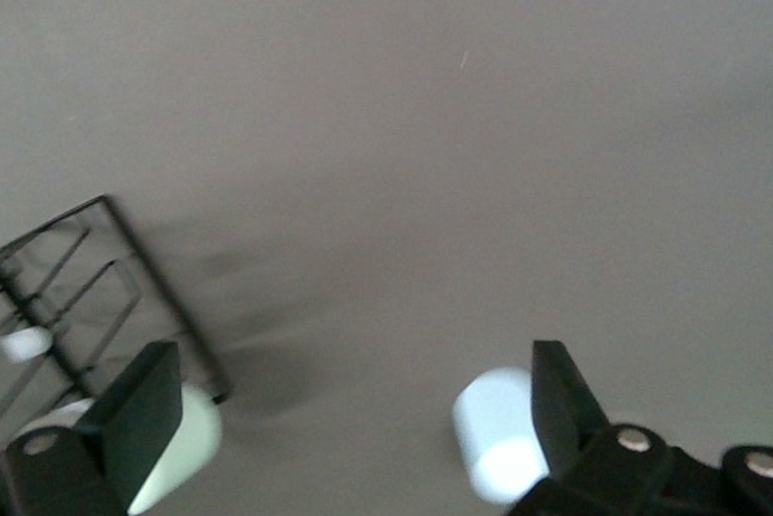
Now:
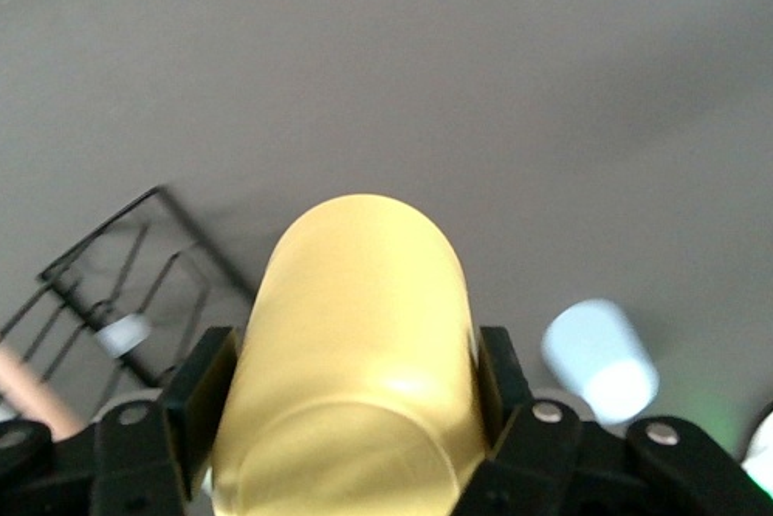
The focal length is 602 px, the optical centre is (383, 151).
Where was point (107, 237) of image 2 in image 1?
[50, 234]
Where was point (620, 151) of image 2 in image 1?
[556, 232]
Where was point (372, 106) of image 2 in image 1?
[319, 152]
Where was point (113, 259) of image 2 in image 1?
[52, 255]
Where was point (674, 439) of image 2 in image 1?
on the gripper
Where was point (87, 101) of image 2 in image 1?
[49, 105]
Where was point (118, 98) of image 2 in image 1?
[78, 107]
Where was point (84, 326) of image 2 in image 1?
[16, 312]
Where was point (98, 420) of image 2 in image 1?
on the gripper
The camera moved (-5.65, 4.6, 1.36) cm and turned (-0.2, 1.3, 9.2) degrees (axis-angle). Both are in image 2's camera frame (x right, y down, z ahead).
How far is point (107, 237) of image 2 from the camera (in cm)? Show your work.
Same point in image 1: (50, 234)
Lens distortion: small
Corrected for the turn = (50, 234) rotated by (0.2, -1.3, -9.2) degrees = (50, 287)
Disparity in x = 50 - 107 = -57 px
Pixels from centre = 50 - 383 = -333 px
Depth = (focal length × move right - pixels from centre × move ahead) / disparity = (602 × (-5.65) - (-333) × 1.36) / (-57) = (-3401.3 - (-452.88)) / (-57) = -2948.42 / (-57) = 51.7 cm
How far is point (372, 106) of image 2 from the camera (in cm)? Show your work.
Same point in image 1: (319, 152)
Lens distortion: small
Corrected for the turn = (319, 152) rotated by (0.2, -1.3, -9.2) degrees = (306, 161)
Disparity in x = 306 - 372 = -66 px
Pixels from centre = 306 - 383 = -77 px
Depth = (focal length × move right - pixels from centre × move ahead) / disparity = (602 × (-5.65) - (-77) × 1.36) / (-66) = (-3401.3 - (-104.72)) / (-66) = -3296.58 / (-66) = 49.9 cm
